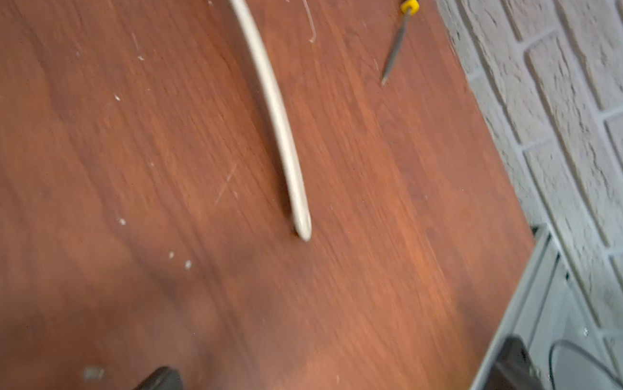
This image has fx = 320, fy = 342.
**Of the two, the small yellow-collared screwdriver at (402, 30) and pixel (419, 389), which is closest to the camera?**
pixel (419, 389)

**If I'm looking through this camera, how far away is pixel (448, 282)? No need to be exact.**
around 25 cm

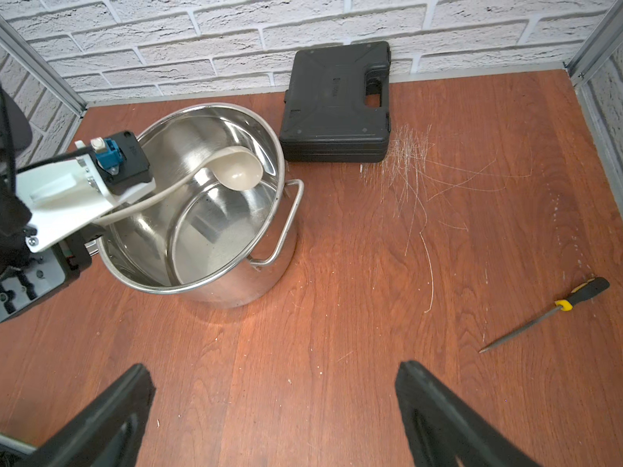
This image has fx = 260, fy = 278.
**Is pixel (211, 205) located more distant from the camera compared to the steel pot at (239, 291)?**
yes

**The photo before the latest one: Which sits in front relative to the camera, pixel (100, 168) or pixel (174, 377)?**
pixel (174, 377)

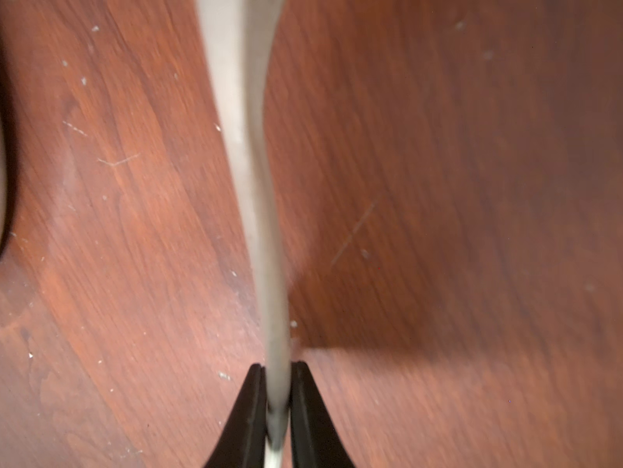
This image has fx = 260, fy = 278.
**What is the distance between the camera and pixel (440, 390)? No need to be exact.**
around 10 cm

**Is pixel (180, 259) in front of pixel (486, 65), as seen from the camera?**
no

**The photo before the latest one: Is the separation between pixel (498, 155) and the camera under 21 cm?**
no

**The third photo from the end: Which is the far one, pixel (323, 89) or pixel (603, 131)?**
pixel (603, 131)

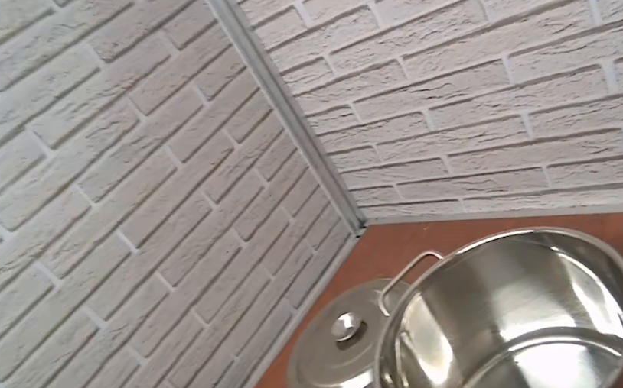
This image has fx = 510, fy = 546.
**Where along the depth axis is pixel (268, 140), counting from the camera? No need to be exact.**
around 108 cm

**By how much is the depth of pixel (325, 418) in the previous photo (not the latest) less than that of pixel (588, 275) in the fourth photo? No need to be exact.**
45 cm

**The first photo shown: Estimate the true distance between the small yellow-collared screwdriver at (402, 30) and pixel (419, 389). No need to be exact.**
around 28 cm

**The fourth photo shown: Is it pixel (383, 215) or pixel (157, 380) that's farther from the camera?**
pixel (383, 215)

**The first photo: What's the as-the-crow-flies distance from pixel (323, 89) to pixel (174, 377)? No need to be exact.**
around 17 cm

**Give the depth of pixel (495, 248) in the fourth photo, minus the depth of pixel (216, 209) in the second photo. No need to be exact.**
12 cm

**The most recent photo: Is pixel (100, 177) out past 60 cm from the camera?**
yes

